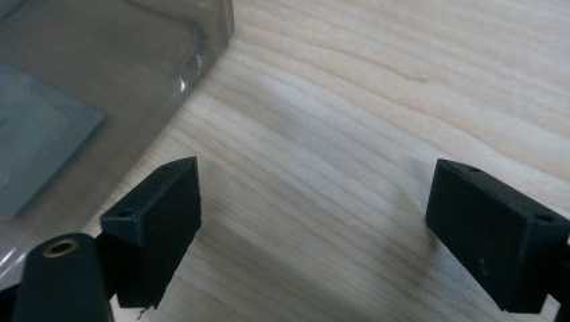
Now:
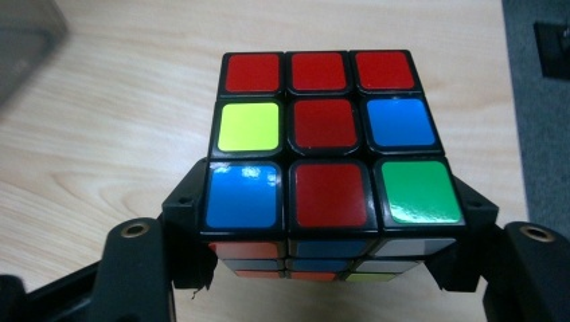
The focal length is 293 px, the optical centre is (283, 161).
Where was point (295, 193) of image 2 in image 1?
moved
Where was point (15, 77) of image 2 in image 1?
[144, 99]
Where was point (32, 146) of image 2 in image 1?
hidden
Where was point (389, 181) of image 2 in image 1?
out of view
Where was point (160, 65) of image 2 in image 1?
[388, 138]
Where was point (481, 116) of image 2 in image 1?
out of view
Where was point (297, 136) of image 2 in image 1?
moved
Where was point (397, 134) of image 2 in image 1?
out of view
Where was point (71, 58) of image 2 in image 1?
[232, 83]
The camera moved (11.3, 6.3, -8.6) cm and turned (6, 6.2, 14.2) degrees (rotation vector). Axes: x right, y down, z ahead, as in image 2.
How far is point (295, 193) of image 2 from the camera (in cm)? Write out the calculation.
In image 1: it moved, so can't triangulate
Depth by eye: about 6.2 cm
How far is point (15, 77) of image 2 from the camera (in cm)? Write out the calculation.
In image 1: (144, 99)
Lens distortion: small
With the camera's turn undone = (144, 99) rotated by (-6, -6.2, -14.2) degrees = (97, 169)
Parallax in y = 169 - 77 = 92 px
Pixels from centre = 169 - 161 = 8 px
Depth = (focal length * move down - pixels from centre * move ahead) / parallax = (293 * 6.3 - 8 * (-8.6)) / 92 = (1845.9 - (-68.8)) / 92 = 1914.7 / 92 = 20.8 cm
